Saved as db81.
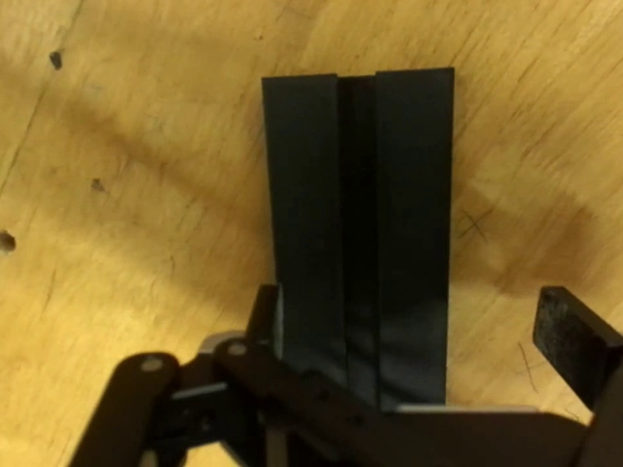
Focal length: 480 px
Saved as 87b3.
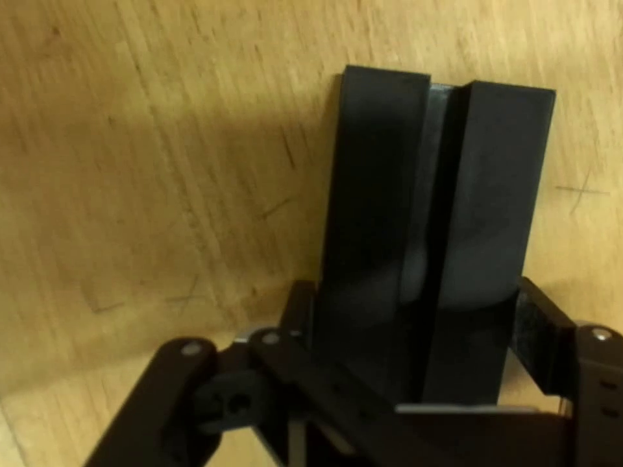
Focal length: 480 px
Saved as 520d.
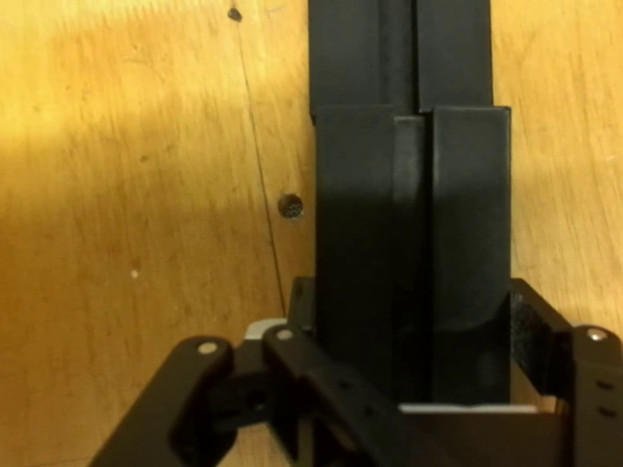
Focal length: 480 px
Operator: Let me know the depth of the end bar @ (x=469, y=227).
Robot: roughly 0.152 meters
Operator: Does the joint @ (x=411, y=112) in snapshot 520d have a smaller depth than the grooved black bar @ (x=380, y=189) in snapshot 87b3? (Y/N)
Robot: N
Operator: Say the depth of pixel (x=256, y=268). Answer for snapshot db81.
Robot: roughly 0.192 meters
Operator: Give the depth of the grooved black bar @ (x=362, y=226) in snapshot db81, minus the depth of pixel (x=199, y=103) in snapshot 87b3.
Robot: 0.027 meters
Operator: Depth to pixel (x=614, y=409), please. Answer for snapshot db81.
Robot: roughly 0.086 meters
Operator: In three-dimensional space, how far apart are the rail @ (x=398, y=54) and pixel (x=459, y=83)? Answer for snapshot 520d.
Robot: roughly 0.024 meters
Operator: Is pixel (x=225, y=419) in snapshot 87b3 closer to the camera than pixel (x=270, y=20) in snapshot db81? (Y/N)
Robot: Y
